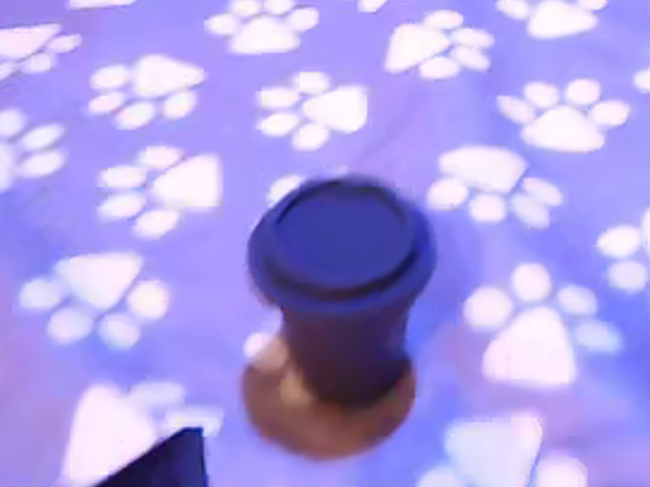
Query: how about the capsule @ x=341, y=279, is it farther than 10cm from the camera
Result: yes
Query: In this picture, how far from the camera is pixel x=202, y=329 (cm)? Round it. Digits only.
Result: 24
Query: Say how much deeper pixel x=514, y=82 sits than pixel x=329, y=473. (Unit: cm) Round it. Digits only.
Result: 8
